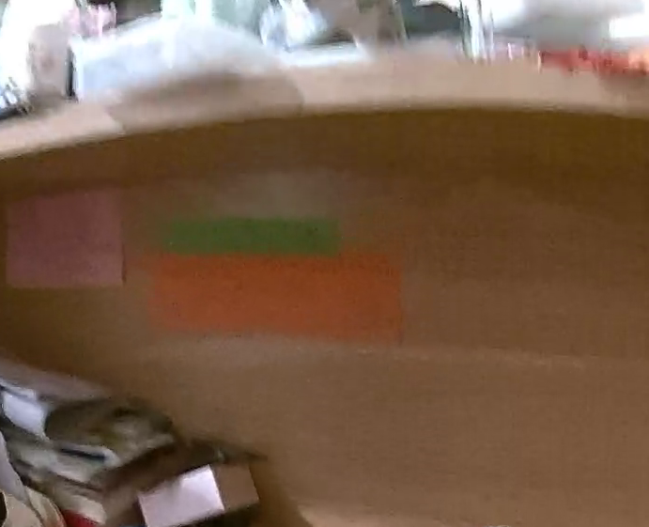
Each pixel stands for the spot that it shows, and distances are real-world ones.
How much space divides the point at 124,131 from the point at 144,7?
0.229 m

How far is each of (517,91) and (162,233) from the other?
350 millimetres

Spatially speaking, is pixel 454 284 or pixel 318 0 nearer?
pixel 318 0

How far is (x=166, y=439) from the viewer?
1.496 ft

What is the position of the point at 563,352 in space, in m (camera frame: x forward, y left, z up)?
(0.386, -0.170, -0.057)

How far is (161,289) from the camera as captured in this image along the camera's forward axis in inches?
18.68

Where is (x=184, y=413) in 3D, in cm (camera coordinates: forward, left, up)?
(47.6, 12.1, -12.6)

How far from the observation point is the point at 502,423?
0.401 m

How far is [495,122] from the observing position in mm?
219

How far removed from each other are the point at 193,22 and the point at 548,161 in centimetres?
23.6

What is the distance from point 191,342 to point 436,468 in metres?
0.223

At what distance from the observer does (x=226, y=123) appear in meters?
0.225

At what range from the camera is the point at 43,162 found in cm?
30.8

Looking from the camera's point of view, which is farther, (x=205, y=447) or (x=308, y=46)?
(x=205, y=447)

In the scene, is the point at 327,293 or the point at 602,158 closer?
the point at 602,158

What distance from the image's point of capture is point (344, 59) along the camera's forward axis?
7.85 inches

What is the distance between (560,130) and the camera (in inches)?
8.85
